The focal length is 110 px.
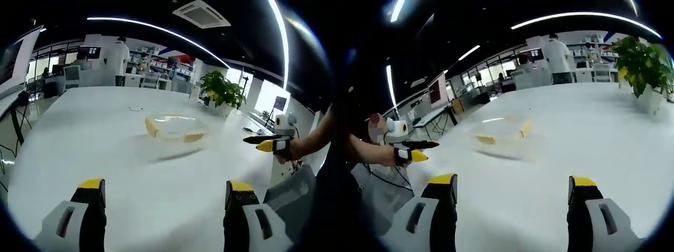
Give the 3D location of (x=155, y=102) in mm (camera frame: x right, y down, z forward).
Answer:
(-67, -169, 668)

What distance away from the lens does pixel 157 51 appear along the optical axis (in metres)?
4.96

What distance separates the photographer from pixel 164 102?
2.357 feet

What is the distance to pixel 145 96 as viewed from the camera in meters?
0.75

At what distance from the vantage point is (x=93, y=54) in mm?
2025

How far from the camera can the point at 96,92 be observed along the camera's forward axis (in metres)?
0.63

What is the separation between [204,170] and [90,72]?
137.7 centimetres

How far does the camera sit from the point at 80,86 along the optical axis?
86.1 centimetres

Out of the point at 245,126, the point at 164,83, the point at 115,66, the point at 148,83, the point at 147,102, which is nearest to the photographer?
the point at 147,102

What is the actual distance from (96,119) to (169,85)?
10.413ft

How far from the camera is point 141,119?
418 mm

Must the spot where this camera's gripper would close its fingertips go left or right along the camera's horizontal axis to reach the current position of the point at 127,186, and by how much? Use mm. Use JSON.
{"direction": "left", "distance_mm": 68}

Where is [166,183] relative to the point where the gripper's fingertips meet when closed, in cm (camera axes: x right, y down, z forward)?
(0.4, 5.6, 8.0)

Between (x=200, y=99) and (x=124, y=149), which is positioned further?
(x=200, y=99)

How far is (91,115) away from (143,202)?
0.37 meters

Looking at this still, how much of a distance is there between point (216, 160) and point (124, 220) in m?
0.29

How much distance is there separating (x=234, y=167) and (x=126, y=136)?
34.5cm

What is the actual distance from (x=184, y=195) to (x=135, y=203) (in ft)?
0.30

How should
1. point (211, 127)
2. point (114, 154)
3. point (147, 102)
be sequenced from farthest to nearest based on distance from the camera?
point (147, 102) > point (211, 127) > point (114, 154)

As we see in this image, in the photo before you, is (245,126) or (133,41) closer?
(245,126)

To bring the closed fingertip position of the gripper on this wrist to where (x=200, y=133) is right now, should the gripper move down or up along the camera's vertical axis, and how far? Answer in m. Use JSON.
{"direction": "up", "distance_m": 0.042}

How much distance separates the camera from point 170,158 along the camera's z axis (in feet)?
0.89

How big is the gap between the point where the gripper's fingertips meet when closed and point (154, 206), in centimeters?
8.6

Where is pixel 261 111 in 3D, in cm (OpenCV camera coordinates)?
(449.9, -88.8, 382.9)

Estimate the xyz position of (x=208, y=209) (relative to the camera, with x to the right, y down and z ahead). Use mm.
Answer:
(80, 153, 162)

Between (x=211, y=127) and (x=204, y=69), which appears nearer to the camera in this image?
(x=211, y=127)

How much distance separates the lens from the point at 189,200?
0.18m
